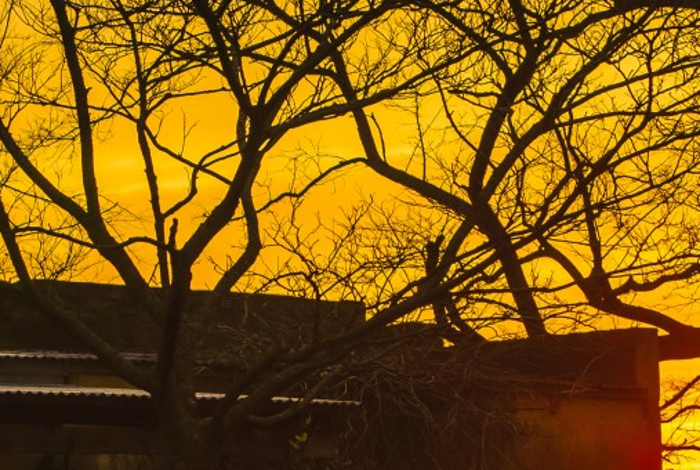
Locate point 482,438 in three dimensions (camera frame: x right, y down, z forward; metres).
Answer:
(1.15, 1.77, 17.49)

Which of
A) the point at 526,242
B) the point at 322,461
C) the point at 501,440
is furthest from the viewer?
the point at 501,440

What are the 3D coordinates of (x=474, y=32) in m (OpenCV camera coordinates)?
(0.70, -1.14, 11.43)

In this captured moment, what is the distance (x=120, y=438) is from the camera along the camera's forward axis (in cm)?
1367

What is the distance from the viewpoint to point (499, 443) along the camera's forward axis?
17.8m

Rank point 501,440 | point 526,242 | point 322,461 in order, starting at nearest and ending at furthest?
point 526,242
point 322,461
point 501,440

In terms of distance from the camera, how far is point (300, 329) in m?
12.5

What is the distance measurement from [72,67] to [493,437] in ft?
23.7

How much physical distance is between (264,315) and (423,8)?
299 inches

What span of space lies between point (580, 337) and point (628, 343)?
0.52m

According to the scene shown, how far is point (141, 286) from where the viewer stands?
1211 centimetres

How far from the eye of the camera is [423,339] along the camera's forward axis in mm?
15595

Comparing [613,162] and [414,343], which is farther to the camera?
[414,343]

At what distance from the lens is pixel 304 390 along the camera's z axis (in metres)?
13.0

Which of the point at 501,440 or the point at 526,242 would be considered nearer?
the point at 526,242

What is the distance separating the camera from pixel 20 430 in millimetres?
13303

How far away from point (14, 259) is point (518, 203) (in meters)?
2.84

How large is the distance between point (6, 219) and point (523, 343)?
759 cm

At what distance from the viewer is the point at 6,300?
63.2 ft

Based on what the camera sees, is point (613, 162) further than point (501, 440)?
No

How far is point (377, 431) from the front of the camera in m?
17.4

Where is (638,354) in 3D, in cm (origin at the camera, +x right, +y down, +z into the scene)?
(276, 114, 1922)

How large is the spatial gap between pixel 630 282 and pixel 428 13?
210cm
